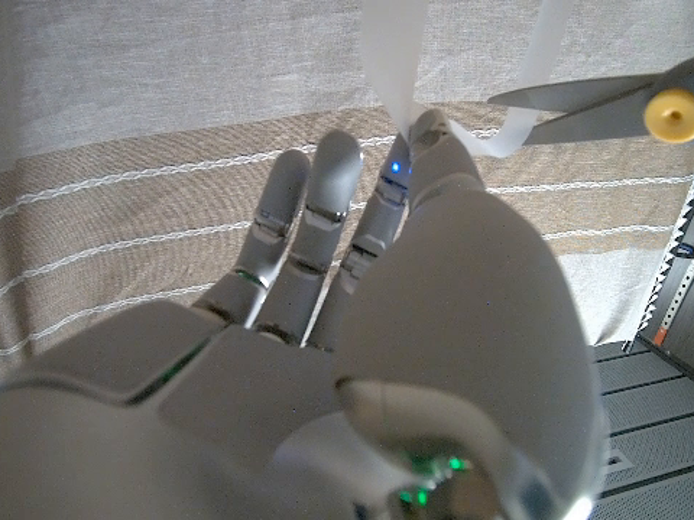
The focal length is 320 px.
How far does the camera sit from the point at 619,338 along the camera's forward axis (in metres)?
0.888

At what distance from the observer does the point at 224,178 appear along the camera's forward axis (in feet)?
1.995

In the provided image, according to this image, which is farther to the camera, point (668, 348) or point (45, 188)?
point (668, 348)

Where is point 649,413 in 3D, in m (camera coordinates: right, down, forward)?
(1.521, 0.714, 1.467)

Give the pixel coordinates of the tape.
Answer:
(389, 58)

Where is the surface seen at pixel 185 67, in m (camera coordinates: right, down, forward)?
(-0.250, -0.280, 0.537)

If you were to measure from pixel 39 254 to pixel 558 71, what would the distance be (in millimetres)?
1008

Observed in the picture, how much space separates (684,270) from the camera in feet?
5.310

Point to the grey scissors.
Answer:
(626, 100)

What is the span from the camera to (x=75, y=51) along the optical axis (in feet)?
1.681

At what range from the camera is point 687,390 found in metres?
1.543

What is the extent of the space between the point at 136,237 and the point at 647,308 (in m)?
1.286

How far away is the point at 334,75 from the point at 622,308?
94.6cm

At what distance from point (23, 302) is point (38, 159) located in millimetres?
262

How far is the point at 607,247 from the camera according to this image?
76.1cm

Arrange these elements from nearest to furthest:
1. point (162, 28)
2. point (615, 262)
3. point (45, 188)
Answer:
point (162, 28) < point (45, 188) < point (615, 262)

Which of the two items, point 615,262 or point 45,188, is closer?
point 45,188

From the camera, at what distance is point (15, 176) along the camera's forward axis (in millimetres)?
566

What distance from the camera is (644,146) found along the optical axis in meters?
0.670
